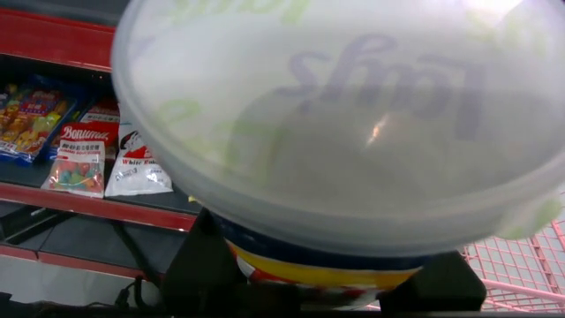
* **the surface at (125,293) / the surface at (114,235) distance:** 7 in
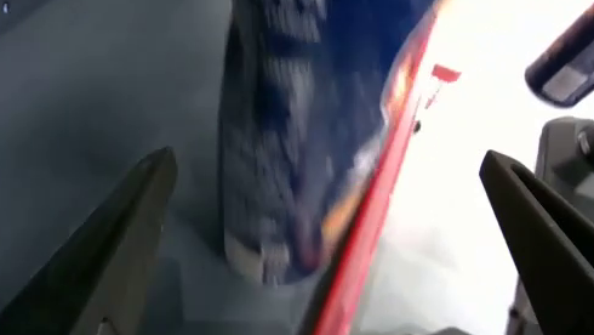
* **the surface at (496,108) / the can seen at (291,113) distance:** 69 in
